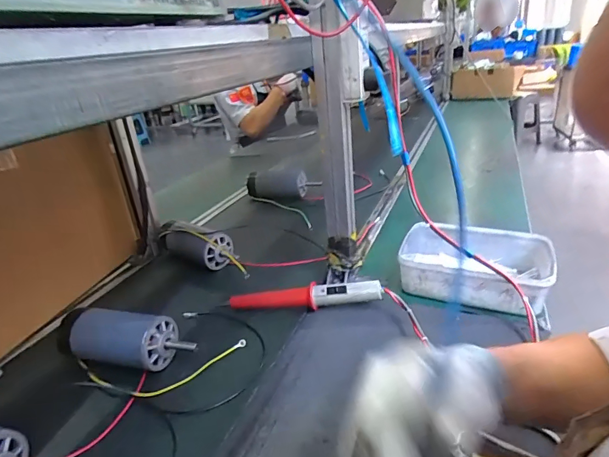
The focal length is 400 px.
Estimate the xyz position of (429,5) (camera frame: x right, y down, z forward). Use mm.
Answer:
(492, -876, 1580)

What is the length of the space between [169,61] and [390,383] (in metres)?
0.284

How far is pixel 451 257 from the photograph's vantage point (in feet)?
2.428

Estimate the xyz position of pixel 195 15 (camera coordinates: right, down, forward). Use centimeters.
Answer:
(-11.2, -21.9, 41.3)

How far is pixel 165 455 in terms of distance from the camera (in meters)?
0.440

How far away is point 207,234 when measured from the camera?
801mm

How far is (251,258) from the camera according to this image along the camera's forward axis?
34.10 inches

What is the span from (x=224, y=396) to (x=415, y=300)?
335mm

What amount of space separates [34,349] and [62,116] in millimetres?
558

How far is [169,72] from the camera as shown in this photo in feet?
1.043

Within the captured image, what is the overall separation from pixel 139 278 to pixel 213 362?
1.155 feet

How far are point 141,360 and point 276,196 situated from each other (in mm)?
672

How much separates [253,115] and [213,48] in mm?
1722

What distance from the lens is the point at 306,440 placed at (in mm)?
440

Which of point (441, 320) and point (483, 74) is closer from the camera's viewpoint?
point (441, 320)

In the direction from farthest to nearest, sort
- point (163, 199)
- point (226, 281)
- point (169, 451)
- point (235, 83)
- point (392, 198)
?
point (163, 199), point (392, 198), point (226, 281), point (169, 451), point (235, 83)

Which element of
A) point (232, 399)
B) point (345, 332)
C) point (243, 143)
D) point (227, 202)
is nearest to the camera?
point (232, 399)

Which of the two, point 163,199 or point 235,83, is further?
point 163,199

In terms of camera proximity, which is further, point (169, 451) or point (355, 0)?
point (355, 0)

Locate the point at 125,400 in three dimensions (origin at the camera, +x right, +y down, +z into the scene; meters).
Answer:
(-0.230, 0.222, 0.519)

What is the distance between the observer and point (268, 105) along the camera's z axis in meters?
2.005

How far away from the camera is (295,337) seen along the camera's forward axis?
59.4 cm

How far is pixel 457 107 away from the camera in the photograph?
7.673 feet
